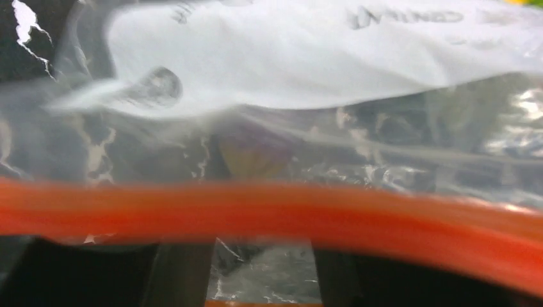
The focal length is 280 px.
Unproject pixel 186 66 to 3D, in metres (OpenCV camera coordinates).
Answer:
(-0.057, -0.064, 0.196)

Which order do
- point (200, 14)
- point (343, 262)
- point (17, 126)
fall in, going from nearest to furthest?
point (343, 262) → point (17, 126) → point (200, 14)

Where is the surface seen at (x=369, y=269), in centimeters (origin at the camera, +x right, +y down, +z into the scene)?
(1.9, 2.1, 5.0)

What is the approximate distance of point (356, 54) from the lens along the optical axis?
0.225 meters

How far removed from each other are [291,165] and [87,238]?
0.454 feet

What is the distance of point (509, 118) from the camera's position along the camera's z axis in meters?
0.239

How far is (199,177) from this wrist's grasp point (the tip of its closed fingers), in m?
0.059

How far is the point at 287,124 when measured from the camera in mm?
210

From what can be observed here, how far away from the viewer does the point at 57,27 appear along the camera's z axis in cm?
17.7

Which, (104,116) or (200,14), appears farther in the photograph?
(200,14)

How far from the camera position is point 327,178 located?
0.216 metres

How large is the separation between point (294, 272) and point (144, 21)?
0.687 feet

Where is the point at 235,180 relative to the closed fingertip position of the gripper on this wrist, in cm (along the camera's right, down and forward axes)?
(-2.0, -0.1, 4.7)

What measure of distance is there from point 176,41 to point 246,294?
0.605ft

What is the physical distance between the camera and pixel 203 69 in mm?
199

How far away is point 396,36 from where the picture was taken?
232 millimetres

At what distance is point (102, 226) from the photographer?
0.159 metres

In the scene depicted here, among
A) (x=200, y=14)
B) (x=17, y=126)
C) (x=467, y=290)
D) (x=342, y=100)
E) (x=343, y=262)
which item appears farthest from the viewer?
(x=342, y=100)

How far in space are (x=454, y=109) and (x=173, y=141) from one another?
0.787ft

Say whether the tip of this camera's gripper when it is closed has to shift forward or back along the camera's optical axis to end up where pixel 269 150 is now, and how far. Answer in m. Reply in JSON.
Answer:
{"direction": "forward", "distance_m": 0.055}

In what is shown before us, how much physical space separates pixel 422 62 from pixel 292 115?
12.9cm

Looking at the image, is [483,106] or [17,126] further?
[483,106]

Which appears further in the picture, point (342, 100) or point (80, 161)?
point (342, 100)

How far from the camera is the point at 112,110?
0.180 metres

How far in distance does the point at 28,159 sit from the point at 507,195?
1.179 feet

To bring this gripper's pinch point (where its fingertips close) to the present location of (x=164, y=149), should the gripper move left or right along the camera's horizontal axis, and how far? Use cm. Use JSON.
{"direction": "left", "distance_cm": 6.6}

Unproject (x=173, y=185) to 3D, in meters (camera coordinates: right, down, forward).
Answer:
(-0.062, 0.019, 0.185)
